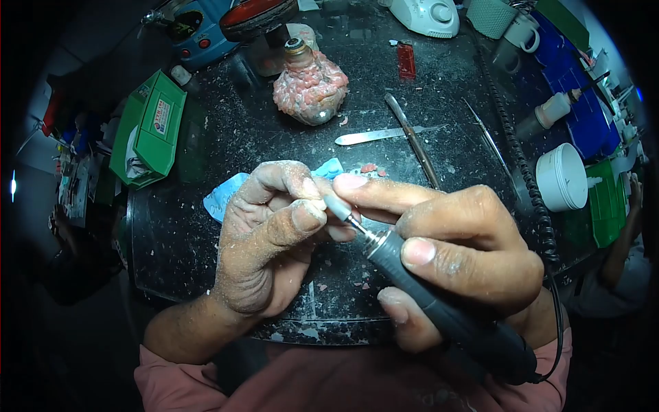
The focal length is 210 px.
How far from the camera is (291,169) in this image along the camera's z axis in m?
0.105

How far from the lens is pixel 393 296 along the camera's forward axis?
80mm

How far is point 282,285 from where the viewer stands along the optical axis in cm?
15.4

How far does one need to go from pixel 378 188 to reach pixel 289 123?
19.1 centimetres

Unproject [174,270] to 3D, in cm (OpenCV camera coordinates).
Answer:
(-23.6, 9.0, 23.4)

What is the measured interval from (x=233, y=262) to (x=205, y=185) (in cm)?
18.6

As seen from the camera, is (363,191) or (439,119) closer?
(363,191)

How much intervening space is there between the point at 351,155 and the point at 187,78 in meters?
0.353

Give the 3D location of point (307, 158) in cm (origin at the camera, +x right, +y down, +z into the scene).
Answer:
(-3.1, -5.7, 23.4)

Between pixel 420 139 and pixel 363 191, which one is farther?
pixel 420 139

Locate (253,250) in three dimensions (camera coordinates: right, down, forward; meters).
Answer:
(-0.045, 0.022, 0.108)

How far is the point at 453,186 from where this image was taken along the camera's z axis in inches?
8.43

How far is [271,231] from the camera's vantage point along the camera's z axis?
0.108m

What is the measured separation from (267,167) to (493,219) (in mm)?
114

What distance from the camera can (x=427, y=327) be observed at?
76 millimetres

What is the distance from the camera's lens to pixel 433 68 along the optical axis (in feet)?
0.768

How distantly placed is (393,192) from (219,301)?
0.504ft

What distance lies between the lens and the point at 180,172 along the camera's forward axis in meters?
0.251

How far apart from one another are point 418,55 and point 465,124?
130 mm

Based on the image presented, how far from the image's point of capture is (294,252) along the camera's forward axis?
15.7 centimetres
